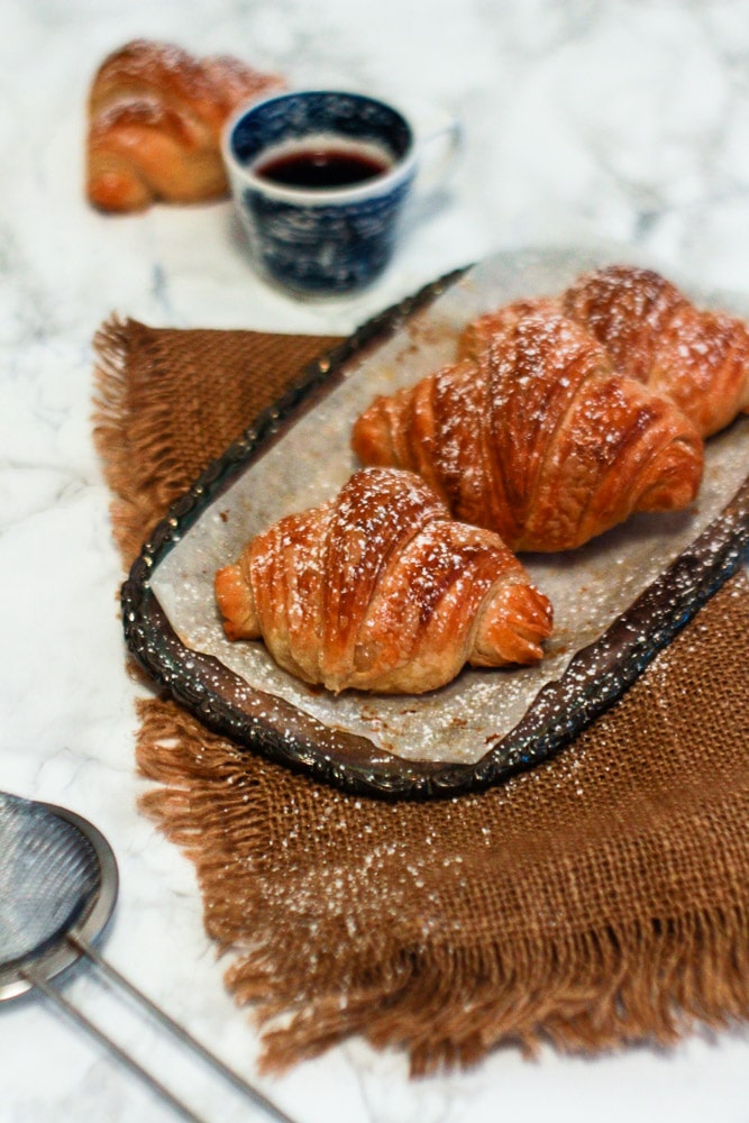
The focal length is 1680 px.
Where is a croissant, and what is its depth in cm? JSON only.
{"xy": [537, 436], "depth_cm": 58.5}
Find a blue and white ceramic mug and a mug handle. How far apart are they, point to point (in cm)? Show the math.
Blue and white ceramic mug: at (320, 186), depth: about 71.3 cm
Mug handle: at (436, 151), depth: about 77.2 cm
Gap in the image plane: about 5.9 cm
Depth gap = 77.2 - 71.3 = 5.9 cm
Distance = sqrt(gap in the image plane^2 + depth gap^2) = sqrt(5.9^2 + 5.9^2) = 8.3 cm
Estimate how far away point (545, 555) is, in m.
0.615
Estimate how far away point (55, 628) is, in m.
0.602
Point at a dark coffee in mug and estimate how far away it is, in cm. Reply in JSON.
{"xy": [322, 167], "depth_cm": 72.1}
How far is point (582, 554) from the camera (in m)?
0.611
